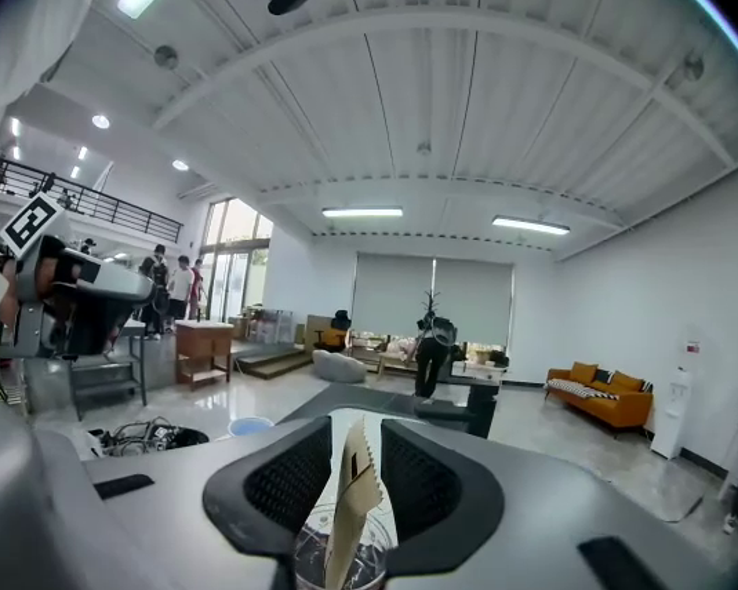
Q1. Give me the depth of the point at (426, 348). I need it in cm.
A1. Seen from the camera, the point at (426, 348) lies at a depth of 252.8 centimetres.

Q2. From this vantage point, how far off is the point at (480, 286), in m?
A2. In this image, the depth of the point at (480, 286) is roughly 4.331 metres.

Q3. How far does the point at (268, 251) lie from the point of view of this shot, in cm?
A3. Relative to the camera, the point at (268, 251) sits at a depth of 514.4 centimetres.

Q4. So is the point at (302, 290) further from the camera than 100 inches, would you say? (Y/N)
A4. Y

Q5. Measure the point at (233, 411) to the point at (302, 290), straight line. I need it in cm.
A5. Between the point at (233, 411) and the point at (302, 290), the distance is 349.5 centimetres.

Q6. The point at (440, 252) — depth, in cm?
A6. Looking through the camera, the point at (440, 252) is about 448.9 centimetres away.

